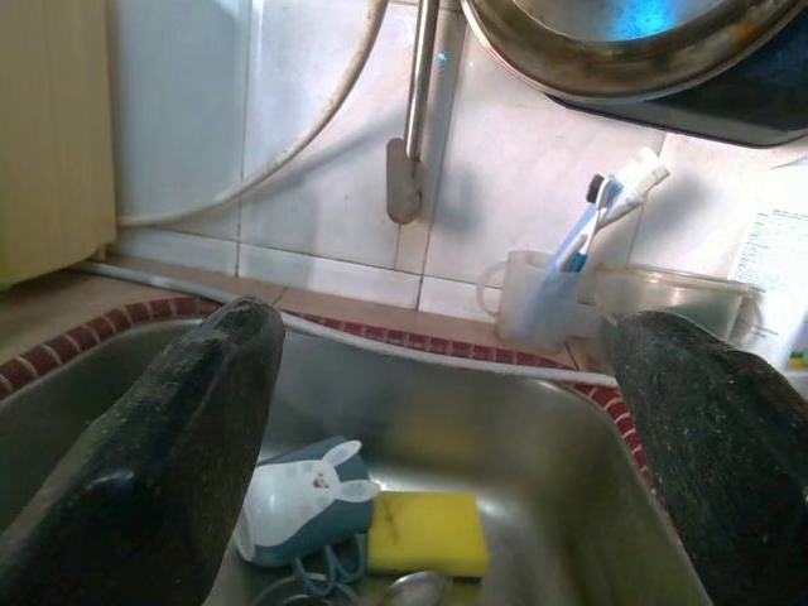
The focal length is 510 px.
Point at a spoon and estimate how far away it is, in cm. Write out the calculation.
Location: (407, 586)
Edge pixels: (389, 588), (448, 588)
Size in the image = 448 − 389 = 59 px
True size ≈ 4.5 cm
Distance from the camera = focal length × true size ÷ size in the image = 510 × 4.5 ÷ 59 = 38.9 cm
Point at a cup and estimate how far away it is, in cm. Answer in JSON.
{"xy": [302, 500], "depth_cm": 36.8}
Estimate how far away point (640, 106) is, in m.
0.42
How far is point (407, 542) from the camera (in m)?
0.40
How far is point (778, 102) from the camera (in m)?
0.39
